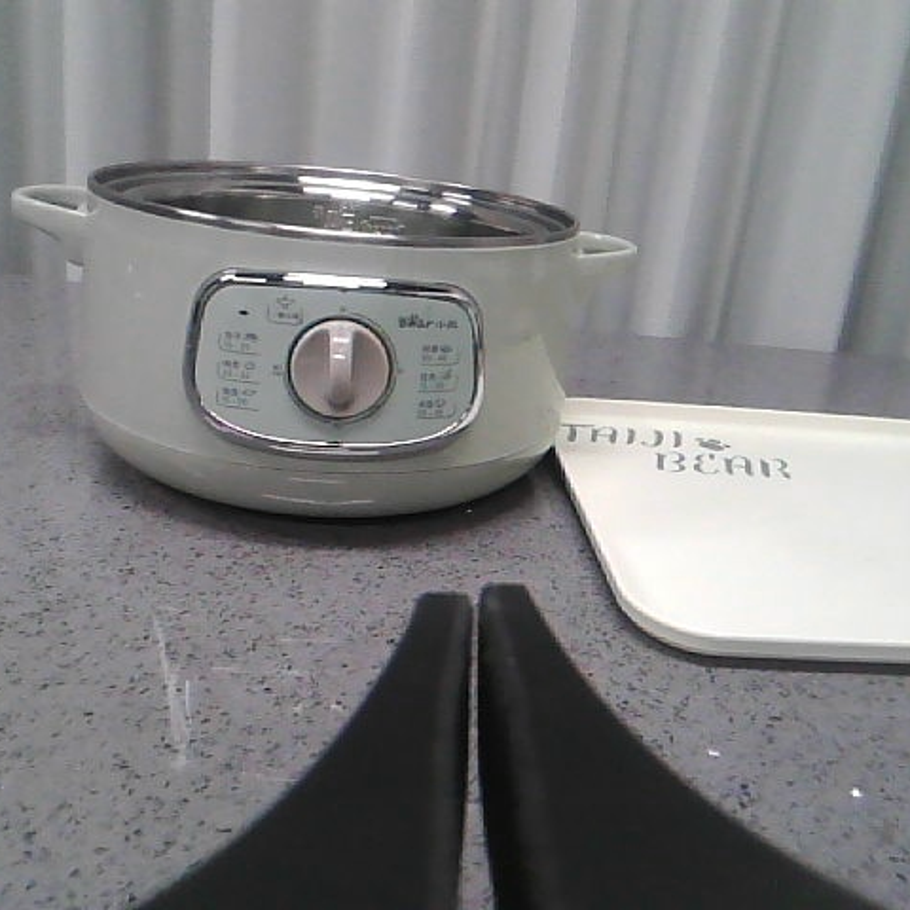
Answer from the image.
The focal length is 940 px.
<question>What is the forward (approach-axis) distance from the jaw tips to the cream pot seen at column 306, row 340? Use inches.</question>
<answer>9 inches</answer>
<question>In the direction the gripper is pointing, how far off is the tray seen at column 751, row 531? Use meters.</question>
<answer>0.29 meters</answer>
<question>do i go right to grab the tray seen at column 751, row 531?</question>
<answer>Yep</answer>
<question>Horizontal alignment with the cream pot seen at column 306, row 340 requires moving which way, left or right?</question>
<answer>Left</answer>
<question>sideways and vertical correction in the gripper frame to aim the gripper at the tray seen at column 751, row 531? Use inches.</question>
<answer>Right 5 inches; down 6 inches</answer>
